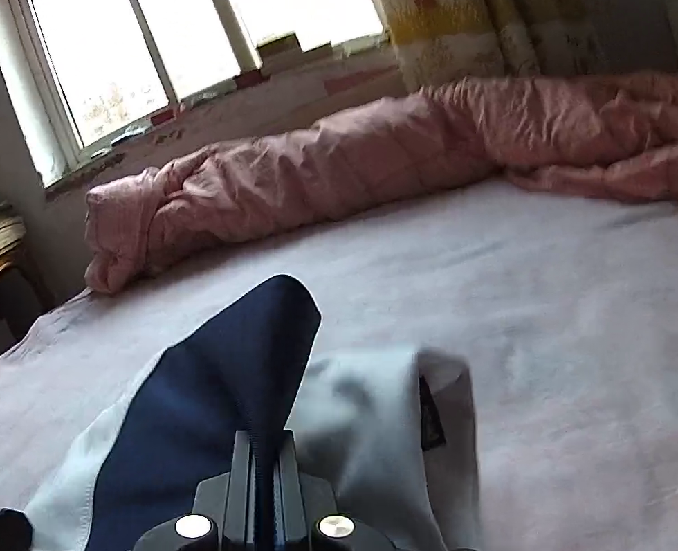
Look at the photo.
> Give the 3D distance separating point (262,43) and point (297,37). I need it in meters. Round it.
Roughly 0.10 metres in a straight line.
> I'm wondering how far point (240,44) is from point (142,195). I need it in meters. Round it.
Roughly 0.68 metres in a straight line.
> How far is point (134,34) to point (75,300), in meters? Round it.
Around 0.94 metres.
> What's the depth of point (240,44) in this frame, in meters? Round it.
I'd estimate 1.18 metres.
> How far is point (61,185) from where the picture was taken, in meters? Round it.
It's about 1.20 metres away.
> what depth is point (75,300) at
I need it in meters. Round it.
The depth is 0.91 metres.
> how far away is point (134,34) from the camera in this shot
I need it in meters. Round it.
Close to 1.17 metres.
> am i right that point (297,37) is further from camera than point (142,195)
Yes
